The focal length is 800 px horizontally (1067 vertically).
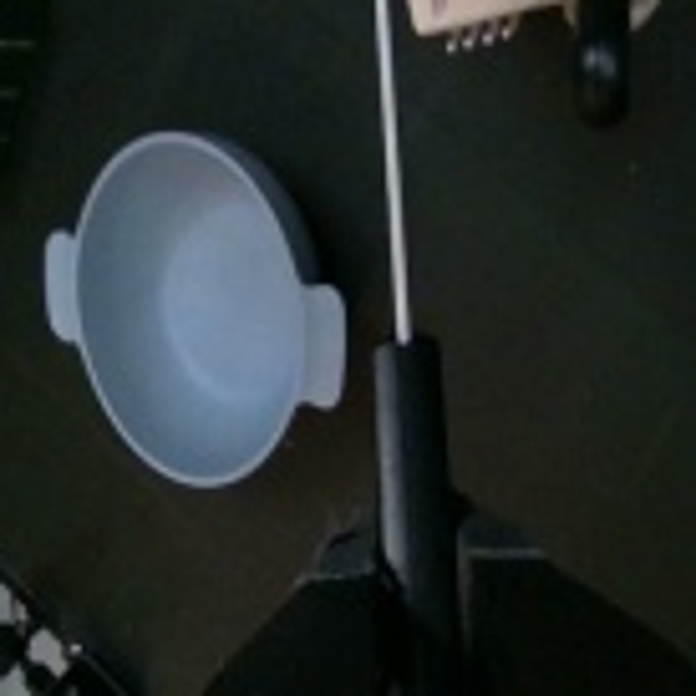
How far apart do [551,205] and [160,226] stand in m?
0.20

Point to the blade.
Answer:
(393, 154)

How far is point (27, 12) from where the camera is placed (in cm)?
43.7

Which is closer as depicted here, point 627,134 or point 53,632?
point 627,134

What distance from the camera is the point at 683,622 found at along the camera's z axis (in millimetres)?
357

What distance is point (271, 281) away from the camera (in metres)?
0.41

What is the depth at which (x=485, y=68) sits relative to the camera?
354 millimetres

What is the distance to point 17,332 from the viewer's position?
1.627 ft

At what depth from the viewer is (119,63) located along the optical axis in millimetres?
432

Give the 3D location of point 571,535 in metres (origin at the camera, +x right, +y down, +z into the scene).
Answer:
(0.107, 0.067, 0.372)

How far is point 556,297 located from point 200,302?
0.18 meters

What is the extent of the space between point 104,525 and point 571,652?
1.478 feet

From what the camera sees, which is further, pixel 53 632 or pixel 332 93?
pixel 53 632

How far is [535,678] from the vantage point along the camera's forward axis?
0.08 metres

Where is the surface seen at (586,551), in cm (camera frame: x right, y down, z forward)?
(11.4, 7.2, 37.0)

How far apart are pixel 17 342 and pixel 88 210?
14.4 centimetres

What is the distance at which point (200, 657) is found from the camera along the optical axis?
1.591 ft

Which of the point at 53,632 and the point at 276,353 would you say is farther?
the point at 53,632
